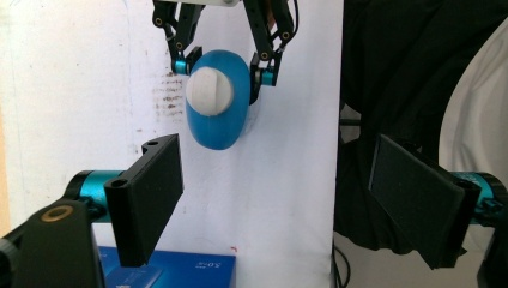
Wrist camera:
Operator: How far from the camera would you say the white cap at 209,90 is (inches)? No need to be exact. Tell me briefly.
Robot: Relative to the camera, the white cap at 209,90 sits at a depth of 7 in.
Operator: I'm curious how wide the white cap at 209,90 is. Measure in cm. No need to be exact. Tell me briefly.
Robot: The white cap at 209,90 measures 3 cm across.
